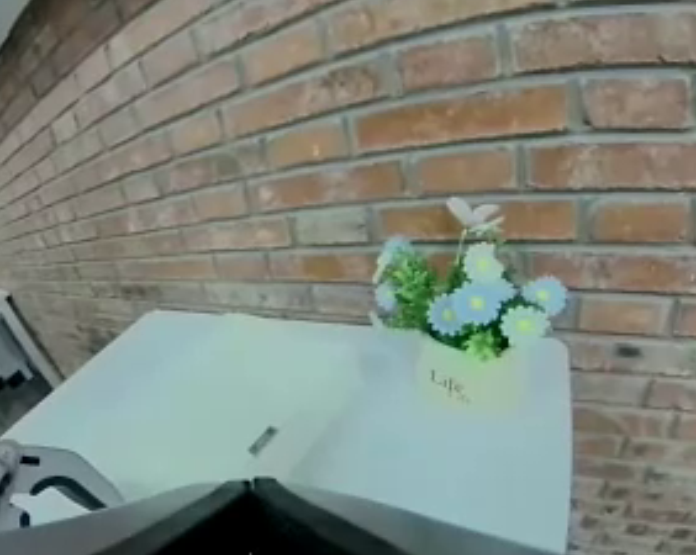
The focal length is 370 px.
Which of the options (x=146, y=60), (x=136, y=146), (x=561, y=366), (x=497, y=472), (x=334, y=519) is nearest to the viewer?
(x=334, y=519)

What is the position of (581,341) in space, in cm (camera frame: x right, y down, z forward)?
(30.5, 7.7, 46.7)

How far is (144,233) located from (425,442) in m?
0.651

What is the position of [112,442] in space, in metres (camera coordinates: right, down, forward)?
(-0.328, 0.240, 0.432)

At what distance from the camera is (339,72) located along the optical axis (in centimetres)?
41.5

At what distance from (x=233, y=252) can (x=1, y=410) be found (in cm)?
247.7

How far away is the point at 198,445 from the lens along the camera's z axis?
417mm

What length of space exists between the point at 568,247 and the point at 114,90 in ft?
2.353

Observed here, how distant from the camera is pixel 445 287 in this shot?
38.3 centimetres

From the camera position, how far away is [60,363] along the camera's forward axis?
60.44 inches

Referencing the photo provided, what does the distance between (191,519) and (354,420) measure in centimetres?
37.3

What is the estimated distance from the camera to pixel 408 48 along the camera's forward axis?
377 millimetres

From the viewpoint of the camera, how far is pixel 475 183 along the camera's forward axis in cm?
42.7

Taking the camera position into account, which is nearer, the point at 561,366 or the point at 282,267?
the point at 561,366

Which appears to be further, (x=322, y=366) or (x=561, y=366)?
(x=322, y=366)

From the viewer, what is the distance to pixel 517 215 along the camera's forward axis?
1.400 ft

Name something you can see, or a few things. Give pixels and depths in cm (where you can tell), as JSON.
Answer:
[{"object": "folder", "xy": [198, 383], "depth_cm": 53.0}, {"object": "brick wall", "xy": [694, 40]}]

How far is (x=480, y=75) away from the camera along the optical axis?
1.208 feet
